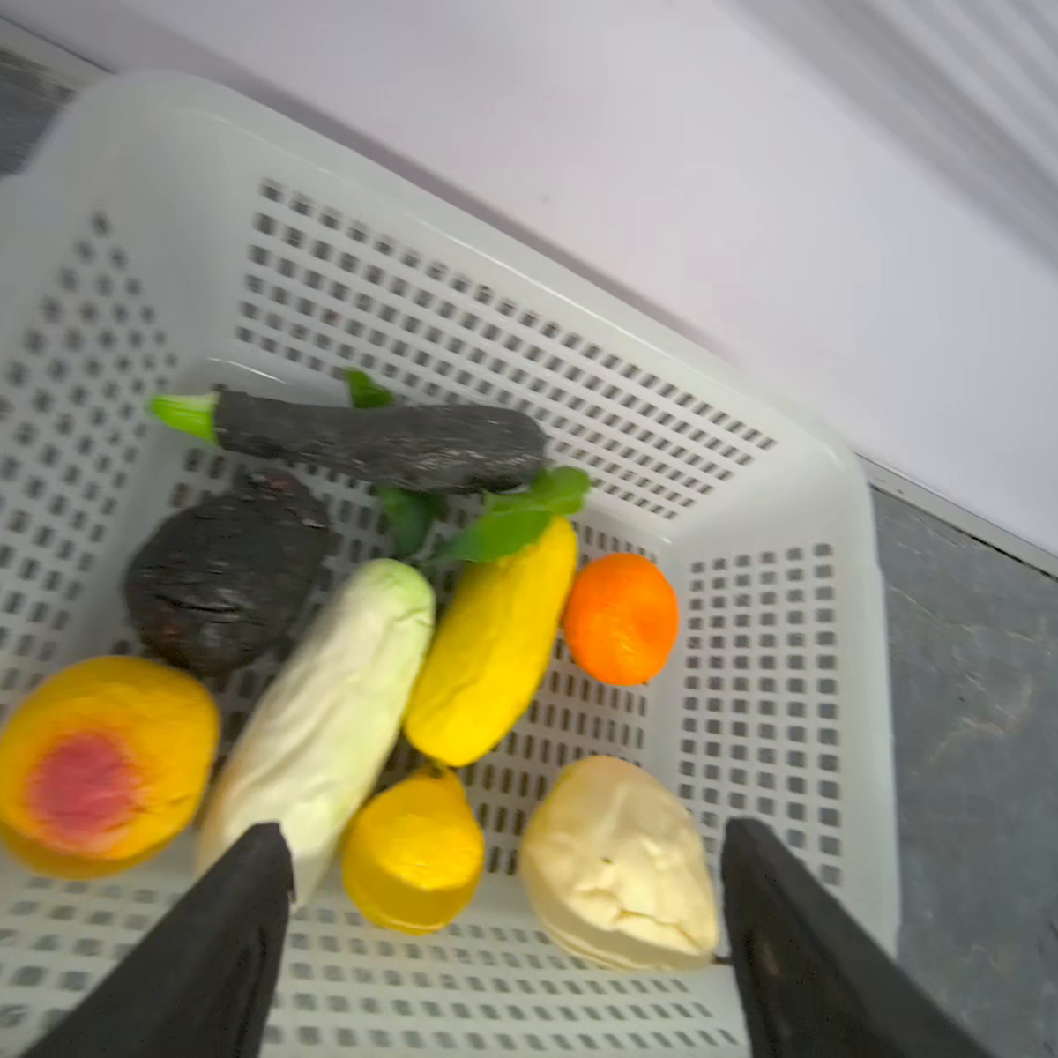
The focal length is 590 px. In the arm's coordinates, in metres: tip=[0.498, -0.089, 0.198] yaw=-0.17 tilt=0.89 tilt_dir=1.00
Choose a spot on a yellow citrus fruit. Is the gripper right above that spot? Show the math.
Yellow citrus fruit: pixel (412, 857)
Where the gripper would land: (325, 799)
Offset right in the picture ≈ 0.032 m
Offset up in the picture ≈ -0.020 m
Picture right, in the arm's axes = (cos(yaw), sin(yaw)) = (cos(-0.17), sin(-0.17)) = (0.986, -0.169)
Picture up, in the arm's axes = (-sin(yaw), cos(yaw)) = (0.169, 0.986)
Move = offset right * picture right + offset up * picture up = 0.032 * (0.986, -0.169) + (-0.020) * (0.169, 0.986) = (0.028, -0.025) m
New position = tip + move = (0.498, -0.089) + (0.028, -0.025) = (0.526, -0.114) m
Length of the move = sqrt(0.028^2 + (-0.025)^2) = 0.038 m
Lined up (within 0.02 m)? 0.038 >= 0.02, so no
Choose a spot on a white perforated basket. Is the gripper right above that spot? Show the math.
White perforated basket: pixel (195, 248)
Where the gripper would land: (325, 799)
Offset right in the picture ≈ -0.067 m
Offset up in the picture ≈ 0.181 m
Picture right, in the arm's axes = (cos(yaw), sin(yaw)) = (cos(-0.17), sin(-0.17)) = (0.986, -0.169)
Picture up, in the arm's axes = (-sin(yaw), cos(yaw)) = (0.169, 0.986)
Move = offset right * picture right + offset up * picture up = -0.067 * (0.986, -0.169) + 0.181 * (0.169, 0.986) = (-0.035, 0.190) m
New position = tip + move = (0.498, -0.089) + (-0.035, 0.190) = (0.463, 0.101) m
Length of the move = sqrt((-0.035)^2 + 0.190^2) = 0.193 m
Lined up (within 0.02 m)? 0.193 >= 0.02, so no
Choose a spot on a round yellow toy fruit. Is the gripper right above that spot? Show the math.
Round yellow toy fruit: pixel (107, 743)
Where the gripper would land: (325, 799)
Offset right in the picture ≈ -0.066 m
Offset up in the picture ≈ 0.017 m
Picture right, in the arm's axes = (cos(yaw), sin(yaw)) = (cos(-0.17), sin(-0.17)) = (0.986, -0.169)
Picture up, in the arm's axes = (-sin(yaw), cos(yaw)) = (0.169, 0.986)
Move = offset right * picture right + offset up * picture up = -0.066 * (0.986, -0.169) + 0.017 * (0.169, 0.986) = (-0.062, 0.028) m
New position = tip + move = (0.498, -0.089) + (-0.062, 0.028) = (0.436, -0.061) m
Length of the move = sqrt((-0.062)^2 + 0.028^2) = 0.068 m
Lined up (within 0.02 m)? 0.068 >= 0.02, so no
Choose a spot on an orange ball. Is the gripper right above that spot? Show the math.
Orange ball: pixel (623, 604)
Where the gripper would land: (325, 799)
Offset right in the picture ≈ 0.131 m
Offset up in the picture ≈ 0.073 m
Picture right, in the arm's axes = (cos(yaw), sin(yaw)) = (cos(-0.17), sin(-0.17)) = (0.986, -0.169)
Picture up, in the arm's axes = (-sin(yaw), cos(yaw)) = (0.169, 0.986)
Move = offset right * picture right + offset up * picture up = 0.131 * (0.986, -0.169) + 0.073 * (0.169, 0.986) = (0.142, 0.050) m
New position = tip + move = (0.498, -0.089) + (0.142, 0.050) = (0.640, -0.039) m
Length of the move = sqrt(0.142^2 + 0.050^2) = 0.151 m
Lined up (within 0.02 m)? 0.151 >= 0.02, so no
